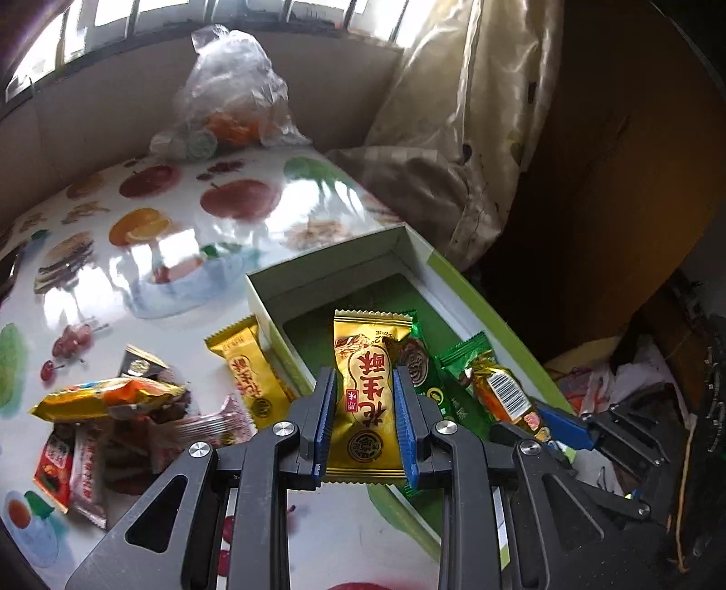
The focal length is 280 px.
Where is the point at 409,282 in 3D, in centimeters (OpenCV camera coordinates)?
(4.2, -2.0, 24.5)

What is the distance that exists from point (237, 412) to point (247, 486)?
0.310 feet

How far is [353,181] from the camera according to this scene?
0.343 m

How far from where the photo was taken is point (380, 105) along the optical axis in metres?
0.540

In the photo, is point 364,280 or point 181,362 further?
point 364,280

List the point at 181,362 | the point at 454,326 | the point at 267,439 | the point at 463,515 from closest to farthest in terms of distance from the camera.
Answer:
the point at 463,515, the point at 267,439, the point at 181,362, the point at 454,326

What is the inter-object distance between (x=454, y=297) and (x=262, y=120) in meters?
0.320

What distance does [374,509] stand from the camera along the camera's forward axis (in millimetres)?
132

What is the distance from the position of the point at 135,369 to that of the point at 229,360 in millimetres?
67

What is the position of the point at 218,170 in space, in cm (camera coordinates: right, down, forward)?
(-18.6, -17.5, 30.0)

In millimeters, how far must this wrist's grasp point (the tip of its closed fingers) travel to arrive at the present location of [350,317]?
30

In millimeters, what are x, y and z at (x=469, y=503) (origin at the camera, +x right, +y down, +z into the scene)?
(25, 45, 48)

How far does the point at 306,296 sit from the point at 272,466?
0.155m

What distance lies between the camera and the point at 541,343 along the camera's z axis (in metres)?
0.821

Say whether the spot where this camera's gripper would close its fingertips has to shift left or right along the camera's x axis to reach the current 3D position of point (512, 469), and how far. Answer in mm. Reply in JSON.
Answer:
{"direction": "right", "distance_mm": 43}

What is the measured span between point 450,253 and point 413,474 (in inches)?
20.86

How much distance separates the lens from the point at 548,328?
78.5 centimetres

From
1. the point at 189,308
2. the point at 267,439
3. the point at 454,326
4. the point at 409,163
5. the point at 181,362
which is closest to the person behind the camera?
the point at 267,439

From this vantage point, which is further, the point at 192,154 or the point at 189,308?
the point at 192,154

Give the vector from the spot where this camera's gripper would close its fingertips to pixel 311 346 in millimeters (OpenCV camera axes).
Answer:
(-33, -7, 55)

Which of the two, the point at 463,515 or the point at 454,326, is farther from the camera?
the point at 454,326

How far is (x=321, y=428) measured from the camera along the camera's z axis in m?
0.080

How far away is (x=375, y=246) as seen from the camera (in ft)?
0.772

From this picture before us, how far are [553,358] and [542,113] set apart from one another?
2.343ft

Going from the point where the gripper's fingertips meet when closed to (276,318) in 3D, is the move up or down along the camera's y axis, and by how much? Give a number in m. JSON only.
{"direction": "up", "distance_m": 0.025}

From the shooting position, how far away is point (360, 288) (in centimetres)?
22.7

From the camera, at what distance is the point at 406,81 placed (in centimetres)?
46.9
